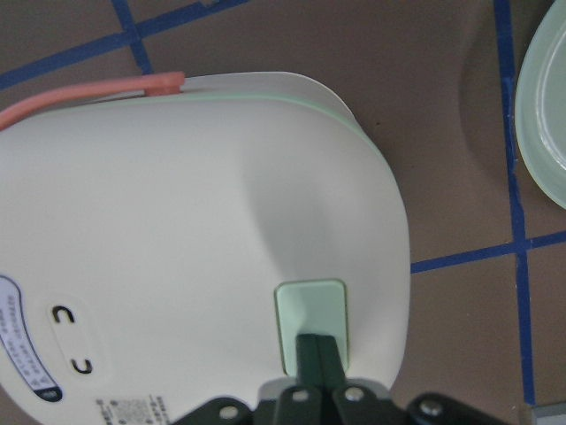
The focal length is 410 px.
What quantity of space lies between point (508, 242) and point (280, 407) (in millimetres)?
289

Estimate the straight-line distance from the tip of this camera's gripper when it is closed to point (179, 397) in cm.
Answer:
5.9

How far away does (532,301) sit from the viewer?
1.162 feet

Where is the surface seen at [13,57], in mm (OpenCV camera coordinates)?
(-199, -111, 294)

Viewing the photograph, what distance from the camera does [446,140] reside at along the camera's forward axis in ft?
0.99

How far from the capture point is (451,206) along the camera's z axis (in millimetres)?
322

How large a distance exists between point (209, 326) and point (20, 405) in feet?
0.34

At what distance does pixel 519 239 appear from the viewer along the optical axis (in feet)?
1.08

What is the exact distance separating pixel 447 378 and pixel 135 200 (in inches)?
14.47

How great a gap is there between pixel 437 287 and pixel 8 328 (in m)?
0.31

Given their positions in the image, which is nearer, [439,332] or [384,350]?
[384,350]

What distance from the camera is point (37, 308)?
0.15 meters

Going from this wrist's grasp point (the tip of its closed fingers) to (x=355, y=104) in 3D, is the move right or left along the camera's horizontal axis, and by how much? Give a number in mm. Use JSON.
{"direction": "right", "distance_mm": 37}

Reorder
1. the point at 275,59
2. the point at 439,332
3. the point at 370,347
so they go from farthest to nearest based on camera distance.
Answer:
the point at 439,332 > the point at 275,59 > the point at 370,347

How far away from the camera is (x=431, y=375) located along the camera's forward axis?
1.291ft

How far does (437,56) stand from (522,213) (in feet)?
0.47

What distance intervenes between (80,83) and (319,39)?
0.579 ft

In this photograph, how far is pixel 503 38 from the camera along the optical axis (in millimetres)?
270

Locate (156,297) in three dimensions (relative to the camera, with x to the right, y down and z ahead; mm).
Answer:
(-48, 32, 149)

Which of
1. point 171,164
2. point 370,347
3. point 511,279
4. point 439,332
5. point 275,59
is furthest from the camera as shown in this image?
point 439,332

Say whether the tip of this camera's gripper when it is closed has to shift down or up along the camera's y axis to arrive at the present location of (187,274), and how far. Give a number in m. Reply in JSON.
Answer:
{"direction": "up", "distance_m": 0.037}

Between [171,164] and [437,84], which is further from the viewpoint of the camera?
[437,84]

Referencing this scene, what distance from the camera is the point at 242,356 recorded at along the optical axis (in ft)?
0.51

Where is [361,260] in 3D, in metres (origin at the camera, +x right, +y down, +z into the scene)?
(0.026, 0.018, 0.143)

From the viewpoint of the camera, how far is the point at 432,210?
1.065 feet

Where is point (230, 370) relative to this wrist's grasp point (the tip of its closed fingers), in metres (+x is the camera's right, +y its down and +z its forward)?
(-0.033, 0.003, 0.000)

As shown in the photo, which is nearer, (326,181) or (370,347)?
(326,181)
